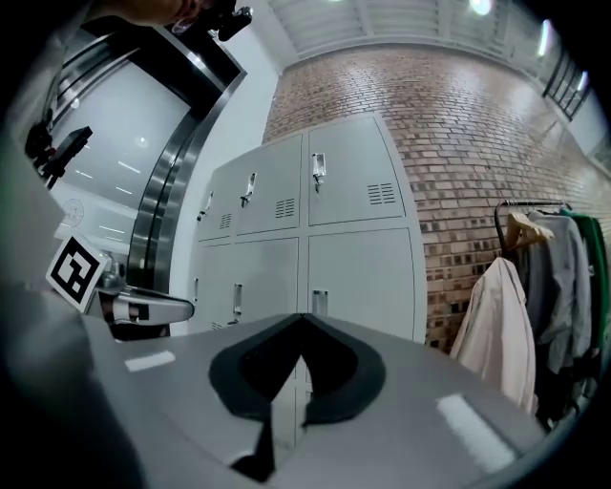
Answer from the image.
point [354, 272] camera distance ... 309 mm
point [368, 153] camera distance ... 355 mm
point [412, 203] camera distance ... 283 mm
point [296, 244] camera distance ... 387 mm
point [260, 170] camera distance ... 528 mm
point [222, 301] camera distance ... 452 mm
